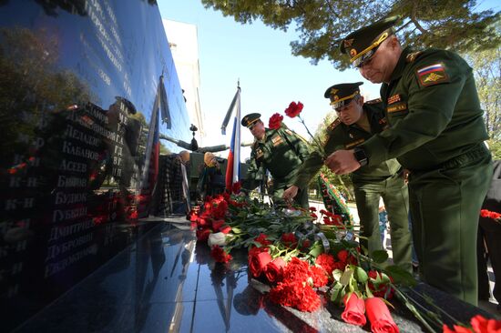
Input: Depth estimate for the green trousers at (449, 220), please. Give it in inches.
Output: Around 54.9 inches
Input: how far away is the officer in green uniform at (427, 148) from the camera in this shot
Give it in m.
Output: Around 1.473 metres
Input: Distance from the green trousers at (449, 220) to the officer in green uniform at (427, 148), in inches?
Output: Around 13.1 inches
